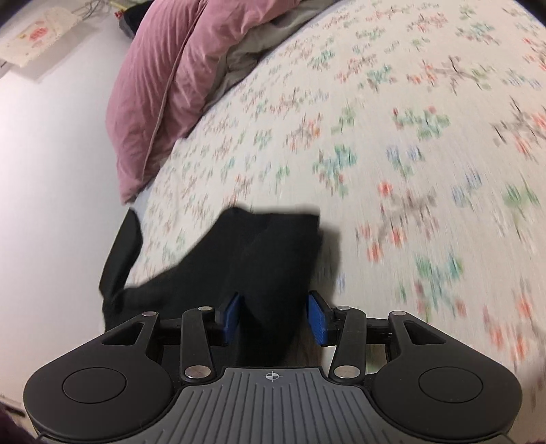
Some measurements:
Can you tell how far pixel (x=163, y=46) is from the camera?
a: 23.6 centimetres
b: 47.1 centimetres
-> b
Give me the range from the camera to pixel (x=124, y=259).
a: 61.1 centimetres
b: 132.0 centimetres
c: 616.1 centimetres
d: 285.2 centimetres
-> a
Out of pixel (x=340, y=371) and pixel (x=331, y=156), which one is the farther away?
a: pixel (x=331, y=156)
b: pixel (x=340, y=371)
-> a
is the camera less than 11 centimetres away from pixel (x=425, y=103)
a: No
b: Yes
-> a
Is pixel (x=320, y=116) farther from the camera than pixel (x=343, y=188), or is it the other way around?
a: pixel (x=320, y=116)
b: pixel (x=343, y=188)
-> a
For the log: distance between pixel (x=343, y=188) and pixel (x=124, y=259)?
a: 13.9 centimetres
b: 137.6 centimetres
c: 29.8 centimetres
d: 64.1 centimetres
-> d
